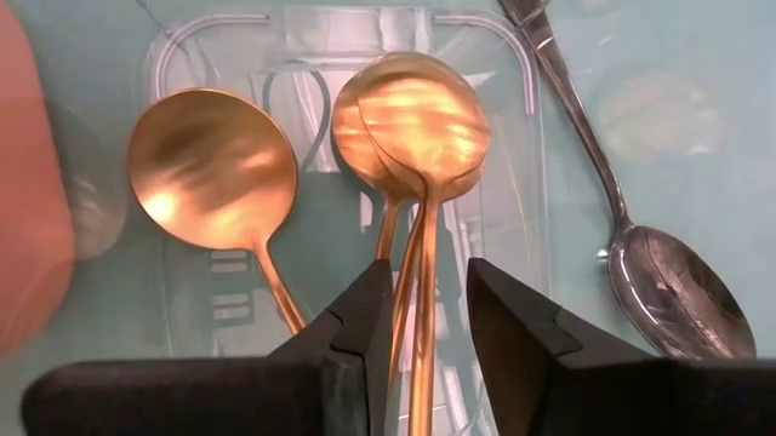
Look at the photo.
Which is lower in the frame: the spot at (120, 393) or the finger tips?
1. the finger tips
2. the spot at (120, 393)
2. the spot at (120, 393)
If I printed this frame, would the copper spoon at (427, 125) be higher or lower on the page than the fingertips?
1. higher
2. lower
1. higher
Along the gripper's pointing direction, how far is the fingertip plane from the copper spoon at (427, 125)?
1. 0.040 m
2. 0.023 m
1. 0.040 m
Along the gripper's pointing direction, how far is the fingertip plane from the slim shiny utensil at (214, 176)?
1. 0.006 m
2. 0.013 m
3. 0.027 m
3. 0.027 m
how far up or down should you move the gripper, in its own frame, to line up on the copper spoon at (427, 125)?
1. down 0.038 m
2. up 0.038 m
2. up 0.038 m
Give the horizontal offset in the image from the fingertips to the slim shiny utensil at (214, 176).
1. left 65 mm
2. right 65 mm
1. left 65 mm
